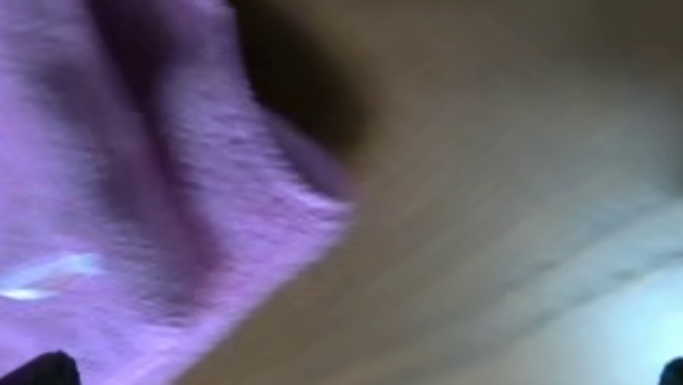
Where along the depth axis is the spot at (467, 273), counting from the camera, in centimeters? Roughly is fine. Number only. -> 14
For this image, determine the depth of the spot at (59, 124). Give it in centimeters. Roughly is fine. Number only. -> 14
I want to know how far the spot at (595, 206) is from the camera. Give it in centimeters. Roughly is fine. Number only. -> 12
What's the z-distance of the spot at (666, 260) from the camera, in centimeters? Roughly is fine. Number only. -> 12
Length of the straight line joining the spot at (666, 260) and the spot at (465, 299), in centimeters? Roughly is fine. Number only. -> 4
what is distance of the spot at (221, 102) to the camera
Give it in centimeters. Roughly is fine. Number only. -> 13
